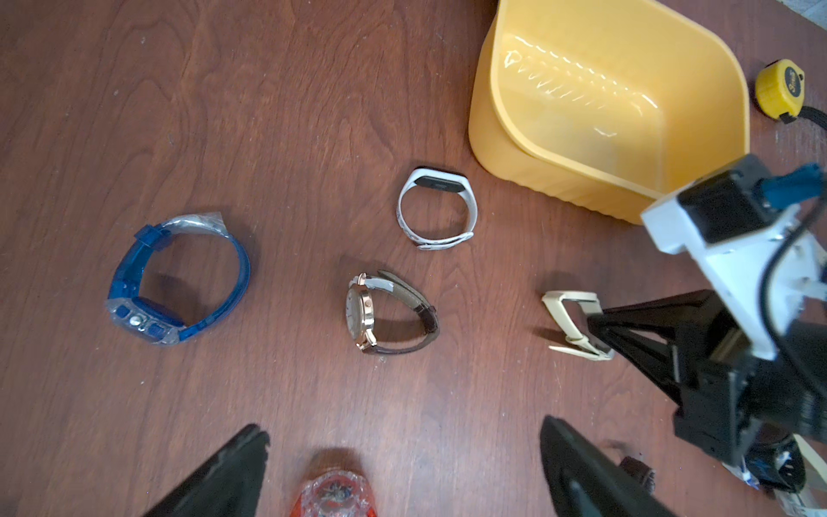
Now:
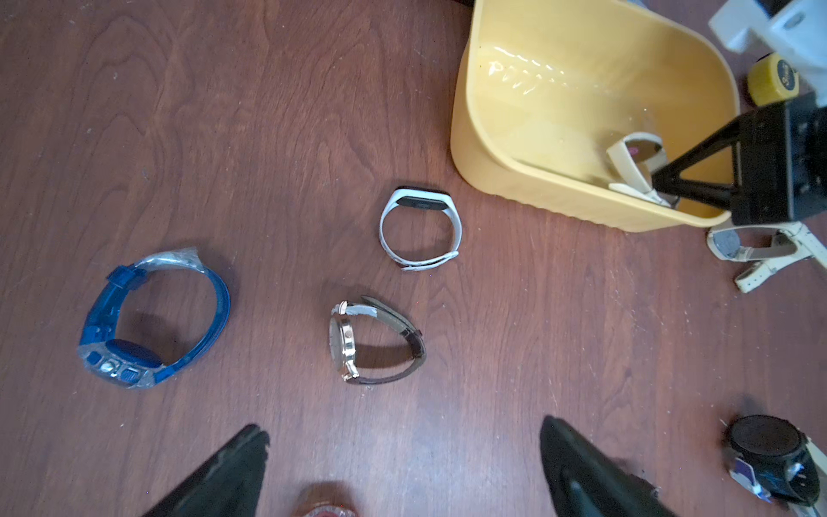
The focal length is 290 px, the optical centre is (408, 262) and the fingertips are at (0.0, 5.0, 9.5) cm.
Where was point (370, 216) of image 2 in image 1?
[388, 194]
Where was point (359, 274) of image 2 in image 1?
[376, 250]
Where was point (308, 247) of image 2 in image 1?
[327, 220]
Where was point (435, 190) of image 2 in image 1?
[453, 172]
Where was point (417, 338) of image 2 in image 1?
[431, 314]
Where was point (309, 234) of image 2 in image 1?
[328, 208]
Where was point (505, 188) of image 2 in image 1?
[521, 174]
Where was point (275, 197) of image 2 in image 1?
[296, 170]
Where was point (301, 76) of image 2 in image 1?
[325, 52]
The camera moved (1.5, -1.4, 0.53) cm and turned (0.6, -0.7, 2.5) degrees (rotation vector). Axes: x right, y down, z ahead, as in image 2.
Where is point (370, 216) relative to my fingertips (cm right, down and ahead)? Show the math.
Same point in image 1: (388, 194)
Lens distortion: small
Without the rotation = (388, 194) rotated by (-0.6, 0.7, -2.5) degrees = (389, 198)
Shift in x = 389 - 370 = 19 px
Pixels from centre = 389 - 408 = -19 px
Depth = (focal length * move right - pixels from centre * move ahead) / shift = (290 * 1.5 - (-19) * 0.53) / 19 = (435 - (-10.07)) / 19 = 445.07 / 19 = 23.4 cm
Right of the camera: about -3.1 cm
Down from the camera: about -3.5 cm
Offset = (right, down, depth) - fingertips = (-3.1, -3.5, 23.4) - (0.0, 5.0, 9.5) = (-3.1, -8.5, 13.9) cm
Between the fingers? no
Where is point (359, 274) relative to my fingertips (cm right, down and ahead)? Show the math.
Same point in image 1: (376, 250)
Lens distortion: small
Without the rotation = (376, 250) rotated by (-0.6, 0.7, -2.5) degrees = (379, 254)
Shift in x = 379 - 359 = 20 px
Pixels from centre = 379 - 408 = -29 px
Depth = (focal length * move right - pixels from centre * move ahead) / shift = (290 * 1.5 - (-29) * 0.53) / 20 = (435 - (-15.37)) / 20 = 450.37 / 20 = 22.5 cm
Right of the camera = (x - centre x) * depth / focal length = (359 - 408) * 22.5 / 290 = -3.8 cm
Down from the camera = (y - centre y) * depth / focal length = (274 - 262) * 22.5 / 290 = 0.9 cm
Offset = (right, down, depth) - fingertips = (-3.8, 0.9, 22.5) - (0.0, 5.0, 9.5) = (-3.8, -4.1, 13.0) cm
Between the fingers? no
